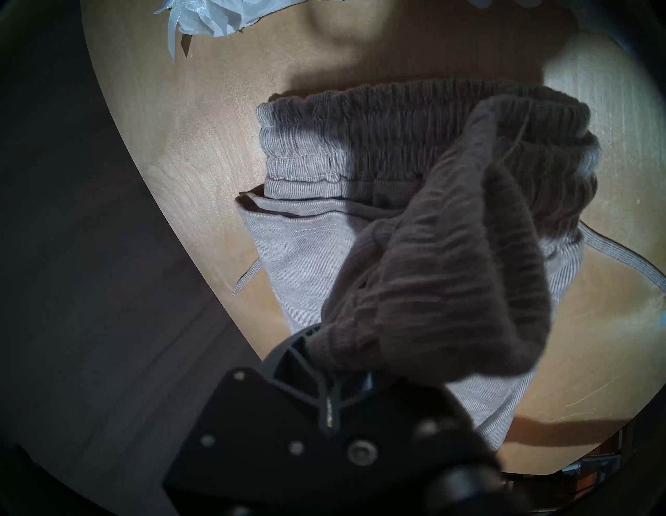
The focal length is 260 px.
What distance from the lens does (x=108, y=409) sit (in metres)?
0.62

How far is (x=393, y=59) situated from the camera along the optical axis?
4.47 inches

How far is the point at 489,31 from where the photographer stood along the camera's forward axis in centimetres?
8.8

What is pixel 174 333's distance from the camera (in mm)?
842

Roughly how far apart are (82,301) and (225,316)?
0.55 m

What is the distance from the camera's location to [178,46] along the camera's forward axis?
0.14 metres

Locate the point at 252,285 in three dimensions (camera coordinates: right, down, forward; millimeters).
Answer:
(-92, 34, 301)

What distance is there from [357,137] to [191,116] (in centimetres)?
14.1

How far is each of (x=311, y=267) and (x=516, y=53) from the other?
0.18 meters

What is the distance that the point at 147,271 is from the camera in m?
0.74

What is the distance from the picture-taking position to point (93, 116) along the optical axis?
53.2cm

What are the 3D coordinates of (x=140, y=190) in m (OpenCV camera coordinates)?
(-0.569, -0.202, 0.699)

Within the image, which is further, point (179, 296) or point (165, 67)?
point (179, 296)

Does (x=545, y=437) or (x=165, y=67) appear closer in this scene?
(x=165, y=67)

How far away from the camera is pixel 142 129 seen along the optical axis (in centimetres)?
20.9

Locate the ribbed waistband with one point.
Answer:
(450, 289)

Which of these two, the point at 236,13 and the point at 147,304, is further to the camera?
the point at 147,304

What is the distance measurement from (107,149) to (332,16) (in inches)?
31.46
